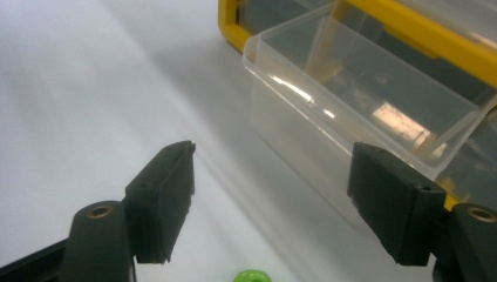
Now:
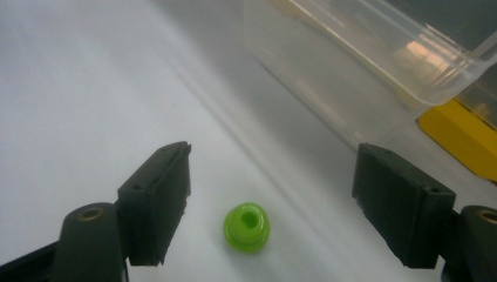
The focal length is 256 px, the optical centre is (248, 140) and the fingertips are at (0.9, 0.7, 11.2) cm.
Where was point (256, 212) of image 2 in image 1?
[262, 278]
